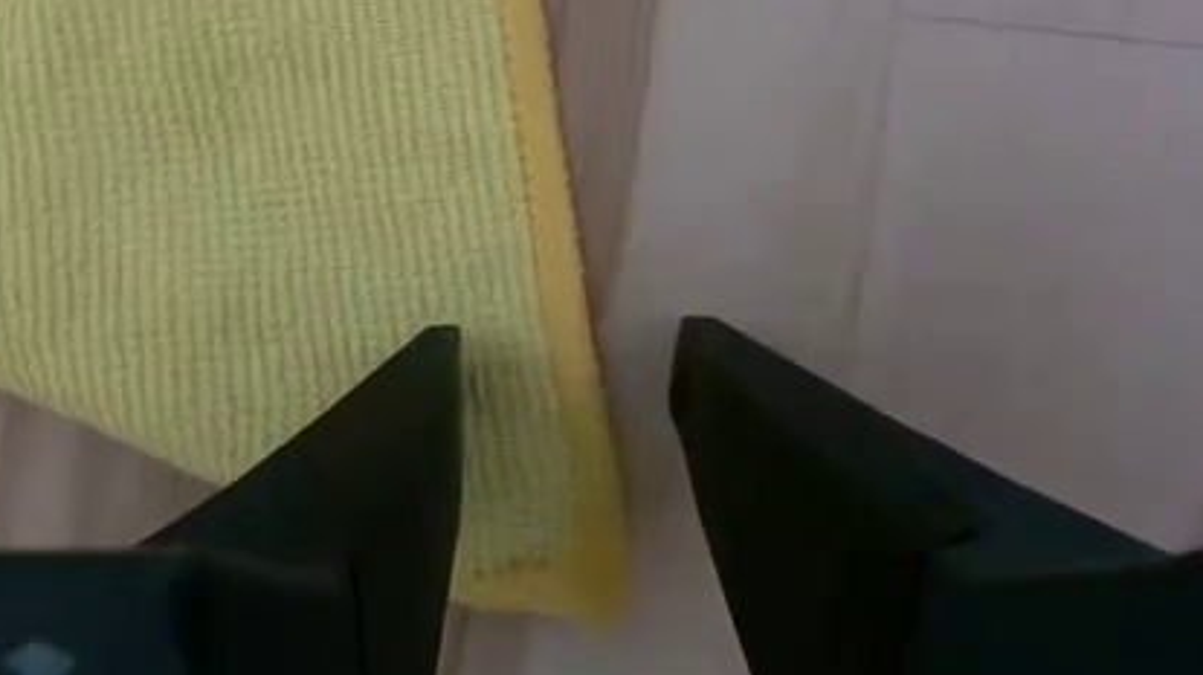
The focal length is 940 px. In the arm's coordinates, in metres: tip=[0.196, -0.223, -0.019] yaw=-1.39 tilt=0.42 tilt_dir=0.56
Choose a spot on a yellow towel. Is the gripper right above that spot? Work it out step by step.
Yellow towel: pixel (47, 36)
Going straight down, the gripper lands at: (564, 364)
Gap right in the image ≈ -0.060 m
Gap up in the image ≈ 0.039 m
Image right, in the arm's axes = (cos(yaw), sin(yaw)) = (cos(-1.39), sin(-1.39)) = (0.180, -0.984)
Image up, in the arm's axes = (-sin(yaw), cos(yaw)) = (0.984, 0.180)
Move = gap right * image right + gap up * image up = -0.060 * (0.180, -0.984) + 0.039 * (0.984, 0.180) = (0.028, 0.066) m
New position = tip + move = (0.196, -0.223) + (0.028, 0.066) = (0.224, -0.157) m
Length of the move = sqrt(0.028^2 + 0.066^2) = 0.072 m
Lined up (within 0.02 m)? 0.072 >= 0.02, so no
